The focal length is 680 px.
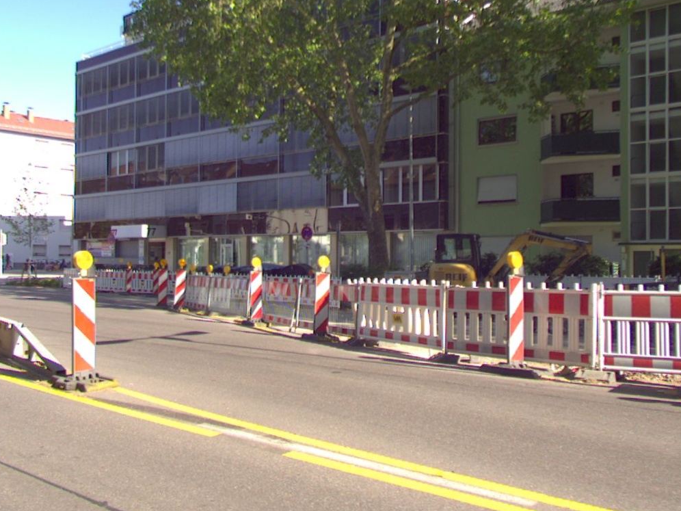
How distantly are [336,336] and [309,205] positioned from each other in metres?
26.0

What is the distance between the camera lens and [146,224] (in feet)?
158

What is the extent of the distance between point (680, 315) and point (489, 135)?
2943 cm

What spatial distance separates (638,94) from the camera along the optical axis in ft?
98.9

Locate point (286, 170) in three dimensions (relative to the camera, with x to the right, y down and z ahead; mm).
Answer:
(-3238, -4875, 40003)

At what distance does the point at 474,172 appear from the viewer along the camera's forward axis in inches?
1302

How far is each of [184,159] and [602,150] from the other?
88.9 ft

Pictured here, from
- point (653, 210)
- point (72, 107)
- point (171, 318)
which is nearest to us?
point (171, 318)

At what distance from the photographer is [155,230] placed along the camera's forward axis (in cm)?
4602

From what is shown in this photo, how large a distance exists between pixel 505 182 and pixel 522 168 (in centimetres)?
104

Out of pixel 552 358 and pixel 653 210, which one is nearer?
pixel 552 358

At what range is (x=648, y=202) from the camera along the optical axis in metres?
28.4

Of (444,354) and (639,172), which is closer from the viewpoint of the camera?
(444,354)

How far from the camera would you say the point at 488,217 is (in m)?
32.6

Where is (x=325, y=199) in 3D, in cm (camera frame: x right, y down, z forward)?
(-86, -304, 3801)

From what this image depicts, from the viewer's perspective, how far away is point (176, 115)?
4707 cm

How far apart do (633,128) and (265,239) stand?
69.2 feet

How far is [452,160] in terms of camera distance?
33.7 meters

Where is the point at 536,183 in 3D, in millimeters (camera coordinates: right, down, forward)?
(8799, -3152, 31213)

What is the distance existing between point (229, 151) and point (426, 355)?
3426 cm

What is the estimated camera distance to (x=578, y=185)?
34503 millimetres

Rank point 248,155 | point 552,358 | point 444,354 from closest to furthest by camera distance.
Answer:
point 552,358 → point 444,354 → point 248,155

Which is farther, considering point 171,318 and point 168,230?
point 168,230
